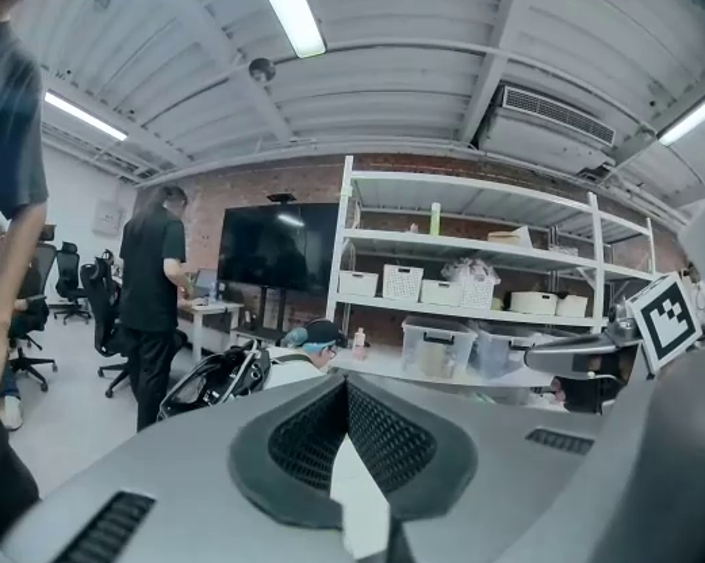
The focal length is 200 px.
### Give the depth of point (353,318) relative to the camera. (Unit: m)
1.918 meters

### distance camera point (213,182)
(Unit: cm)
237.0 centimeters

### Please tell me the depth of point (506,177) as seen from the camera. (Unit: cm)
173.5 centimeters

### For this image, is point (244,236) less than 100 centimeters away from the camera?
No

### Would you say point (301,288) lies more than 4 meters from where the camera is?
No

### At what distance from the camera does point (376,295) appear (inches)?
52.3 inches

